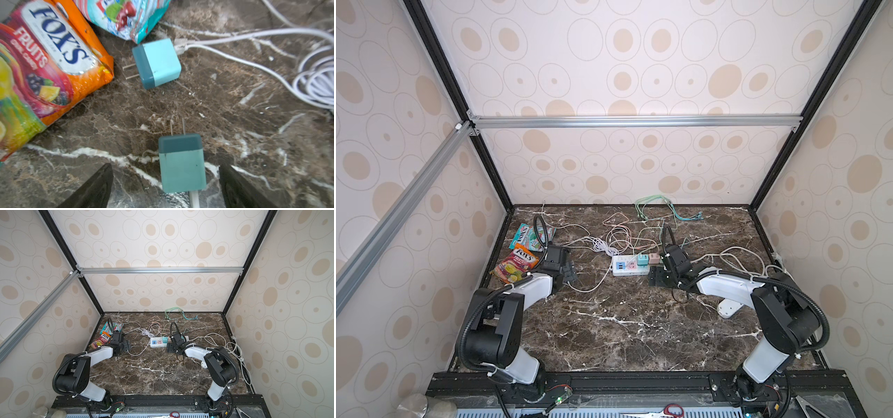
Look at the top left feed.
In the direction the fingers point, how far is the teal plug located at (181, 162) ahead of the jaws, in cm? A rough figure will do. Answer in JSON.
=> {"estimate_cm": 1}
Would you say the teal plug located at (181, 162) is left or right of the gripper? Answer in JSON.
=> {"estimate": "right"}
